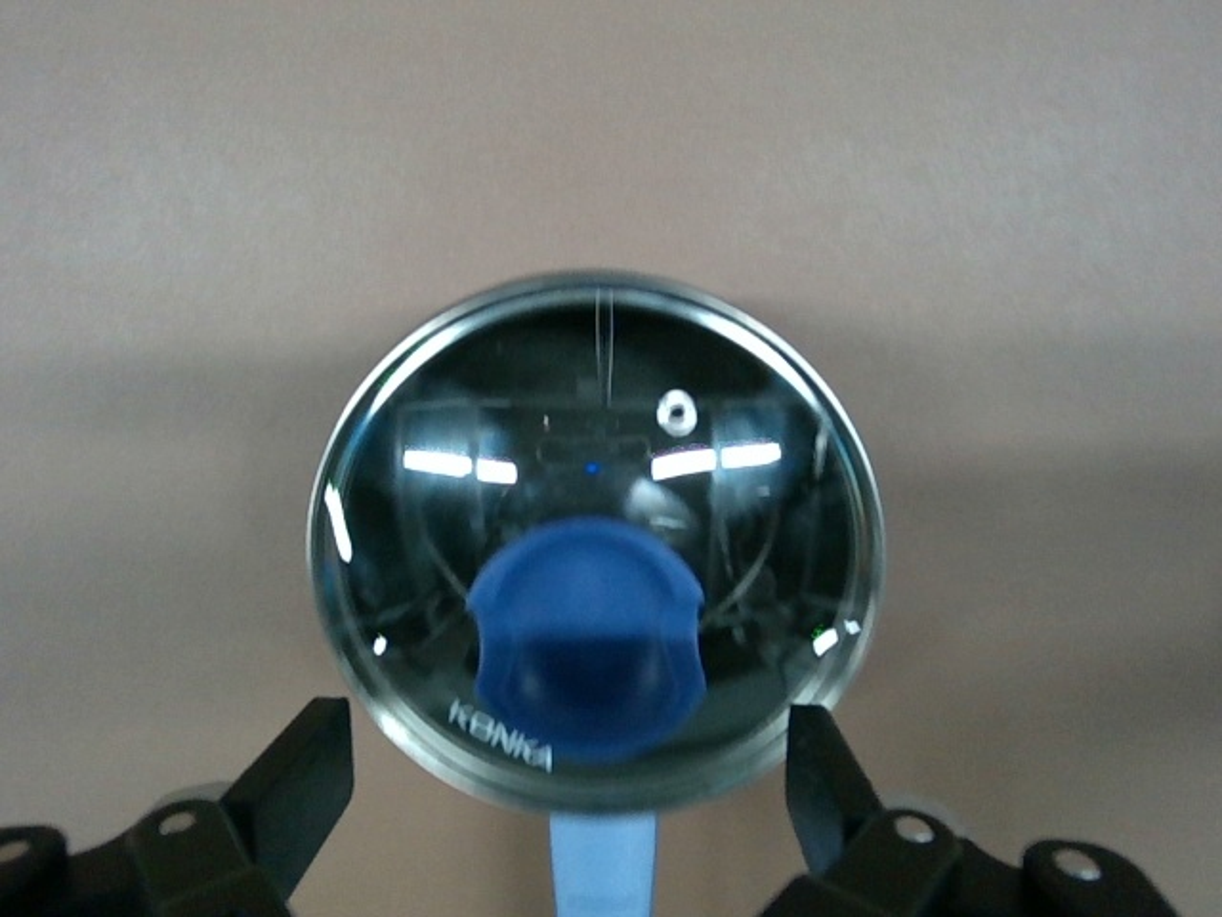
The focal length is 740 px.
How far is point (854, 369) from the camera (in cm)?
29.2
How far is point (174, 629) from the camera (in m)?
0.320
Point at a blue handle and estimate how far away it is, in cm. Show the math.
Position in the image: (604, 864)
Edges: (552, 865), (655, 865)
Span in pixels = 655 - 552 = 103 px
Actual span: about 3.6 cm
Distance = focal length * actual span / span in pixels = 740 * 3.6 / 103 = 25.9 cm
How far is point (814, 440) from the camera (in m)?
0.222
